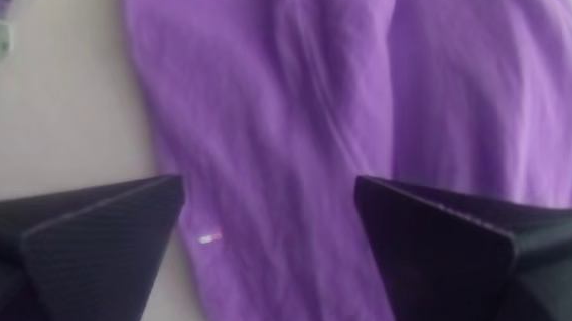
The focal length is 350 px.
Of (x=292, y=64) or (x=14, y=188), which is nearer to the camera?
(x=292, y=64)

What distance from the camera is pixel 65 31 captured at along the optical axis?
0.202m

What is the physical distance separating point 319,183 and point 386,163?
1.29 inches

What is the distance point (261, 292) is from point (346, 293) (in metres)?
0.045

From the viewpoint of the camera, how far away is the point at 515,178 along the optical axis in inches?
5.36

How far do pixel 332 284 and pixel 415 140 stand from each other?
80 millimetres

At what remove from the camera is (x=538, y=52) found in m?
0.135

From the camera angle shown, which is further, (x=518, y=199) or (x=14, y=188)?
(x=14, y=188)

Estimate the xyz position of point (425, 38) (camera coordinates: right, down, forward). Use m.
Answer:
(0.068, -0.056, 0.150)

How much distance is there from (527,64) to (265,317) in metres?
0.187

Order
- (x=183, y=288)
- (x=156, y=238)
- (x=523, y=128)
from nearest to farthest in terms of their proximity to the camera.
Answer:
(x=156, y=238) < (x=523, y=128) < (x=183, y=288)

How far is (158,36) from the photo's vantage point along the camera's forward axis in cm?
16.5

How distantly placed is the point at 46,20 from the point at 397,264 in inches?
10.91

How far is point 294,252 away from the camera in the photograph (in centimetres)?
16.4

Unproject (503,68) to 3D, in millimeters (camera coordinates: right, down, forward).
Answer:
(103, -38, 135)

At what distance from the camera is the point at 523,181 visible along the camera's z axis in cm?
13.9

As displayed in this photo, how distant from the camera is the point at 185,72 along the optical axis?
0.538 ft

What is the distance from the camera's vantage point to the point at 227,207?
170mm

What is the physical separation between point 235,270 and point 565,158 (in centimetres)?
18.8

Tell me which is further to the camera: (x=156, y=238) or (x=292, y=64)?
(x=292, y=64)

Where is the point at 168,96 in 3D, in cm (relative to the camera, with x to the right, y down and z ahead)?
(-6.0, -3.2, 16.7)

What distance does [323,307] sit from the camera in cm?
16.7

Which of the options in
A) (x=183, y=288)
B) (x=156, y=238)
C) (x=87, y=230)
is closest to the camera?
(x=87, y=230)
